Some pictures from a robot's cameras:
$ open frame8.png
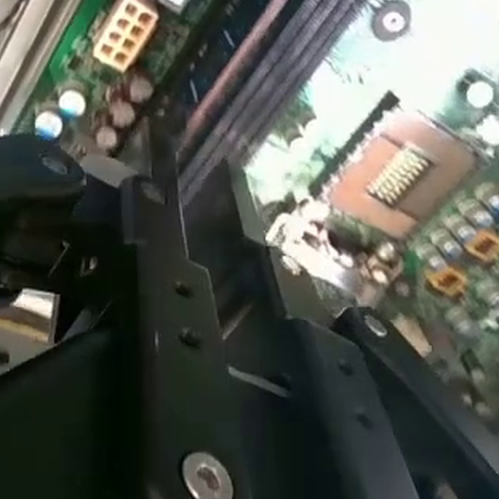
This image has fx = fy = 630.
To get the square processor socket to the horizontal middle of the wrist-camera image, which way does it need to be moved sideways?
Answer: left
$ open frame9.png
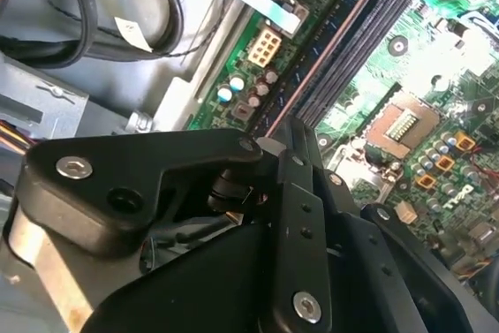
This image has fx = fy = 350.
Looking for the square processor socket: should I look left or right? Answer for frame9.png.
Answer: right
